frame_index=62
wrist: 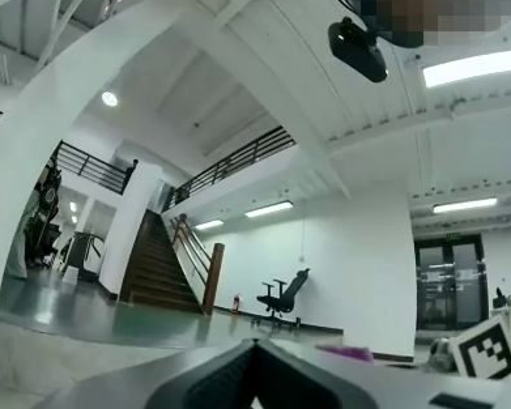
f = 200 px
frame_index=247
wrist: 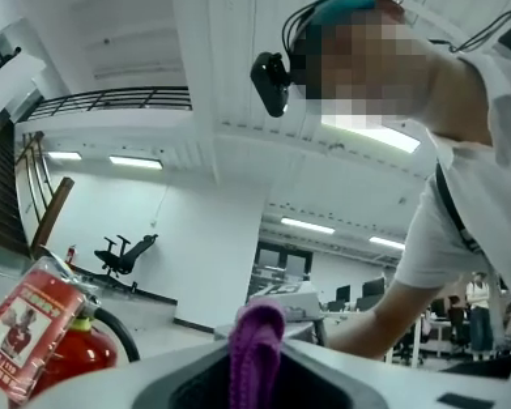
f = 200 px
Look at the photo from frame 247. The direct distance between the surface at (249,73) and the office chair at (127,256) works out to 292 centimeters.
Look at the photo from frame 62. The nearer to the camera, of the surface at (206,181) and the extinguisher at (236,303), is the extinguisher at (236,303).
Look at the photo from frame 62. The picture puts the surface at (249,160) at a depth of 415 centimeters.
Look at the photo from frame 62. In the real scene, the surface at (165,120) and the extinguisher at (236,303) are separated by 653 centimeters, point to point.
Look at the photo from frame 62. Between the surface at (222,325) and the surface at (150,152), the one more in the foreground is the surface at (222,325).
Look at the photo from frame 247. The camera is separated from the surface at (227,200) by 372 centimeters.
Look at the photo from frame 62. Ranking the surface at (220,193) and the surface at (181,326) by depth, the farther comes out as the surface at (220,193).
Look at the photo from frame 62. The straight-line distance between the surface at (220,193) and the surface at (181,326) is 295 centimeters.
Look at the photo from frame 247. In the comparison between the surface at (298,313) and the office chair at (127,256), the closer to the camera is the surface at (298,313).
